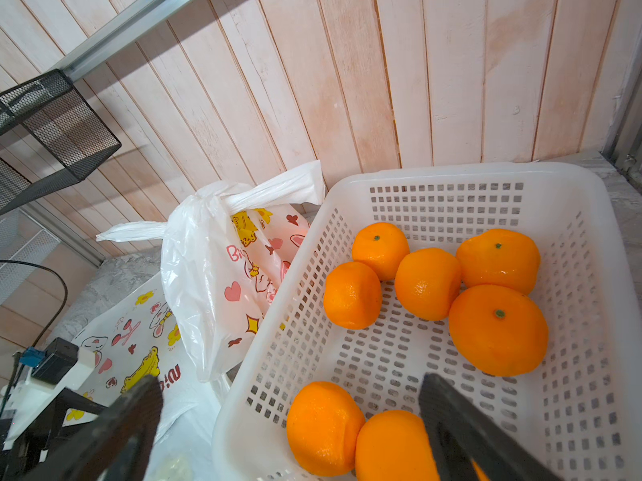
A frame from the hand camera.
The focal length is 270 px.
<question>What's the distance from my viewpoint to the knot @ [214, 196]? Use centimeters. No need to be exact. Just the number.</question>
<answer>33</answer>
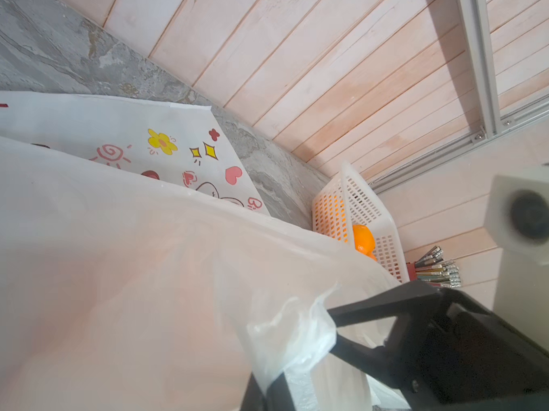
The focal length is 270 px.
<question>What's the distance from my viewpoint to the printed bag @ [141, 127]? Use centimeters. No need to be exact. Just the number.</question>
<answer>33</answer>
